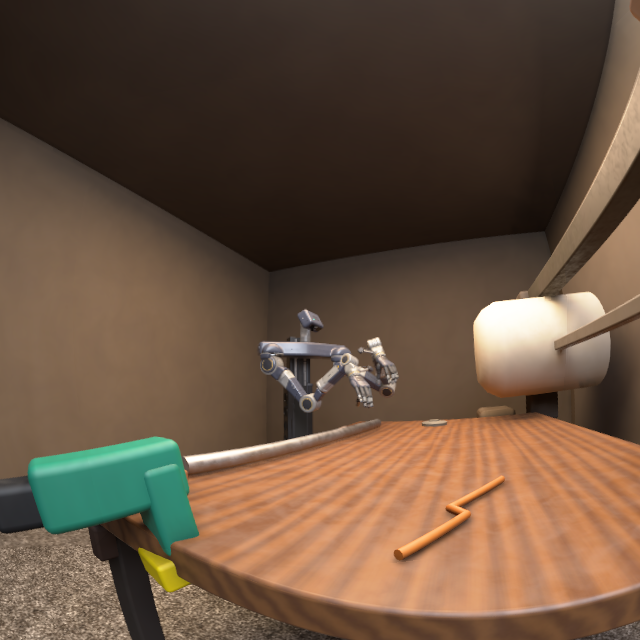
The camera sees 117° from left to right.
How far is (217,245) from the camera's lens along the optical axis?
134.48 inches

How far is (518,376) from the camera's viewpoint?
1.36 meters

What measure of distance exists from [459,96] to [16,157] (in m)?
3.02

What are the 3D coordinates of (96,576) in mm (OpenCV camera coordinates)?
(-1072, 1230, 868)

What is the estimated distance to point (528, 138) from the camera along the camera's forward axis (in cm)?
167.3

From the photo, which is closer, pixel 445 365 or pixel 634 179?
pixel 634 179

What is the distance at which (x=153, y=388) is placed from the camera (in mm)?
2432

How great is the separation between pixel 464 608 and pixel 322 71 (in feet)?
6.68

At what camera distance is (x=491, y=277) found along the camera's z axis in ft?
10.36

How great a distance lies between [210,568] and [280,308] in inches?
156.71

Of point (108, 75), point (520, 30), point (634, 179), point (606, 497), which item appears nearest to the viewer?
point (606, 497)

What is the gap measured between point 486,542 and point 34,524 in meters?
0.56

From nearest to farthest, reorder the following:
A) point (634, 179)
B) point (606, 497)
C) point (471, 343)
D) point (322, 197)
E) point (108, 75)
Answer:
point (606, 497), point (634, 179), point (108, 75), point (322, 197), point (471, 343)

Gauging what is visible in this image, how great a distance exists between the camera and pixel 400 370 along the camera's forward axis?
3.40 metres

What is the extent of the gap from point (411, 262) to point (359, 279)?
67.2cm

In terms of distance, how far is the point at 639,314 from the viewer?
51.8 centimetres

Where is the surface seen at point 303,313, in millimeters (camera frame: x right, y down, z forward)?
(-94, -37, 1784)

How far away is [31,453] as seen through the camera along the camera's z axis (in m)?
1.31

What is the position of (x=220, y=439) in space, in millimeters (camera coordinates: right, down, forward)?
(-1076, 1293, 3119)

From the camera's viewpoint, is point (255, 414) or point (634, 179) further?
point (255, 414)

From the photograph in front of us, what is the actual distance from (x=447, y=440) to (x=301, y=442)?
564 millimetres

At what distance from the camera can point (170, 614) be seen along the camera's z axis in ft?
2.54
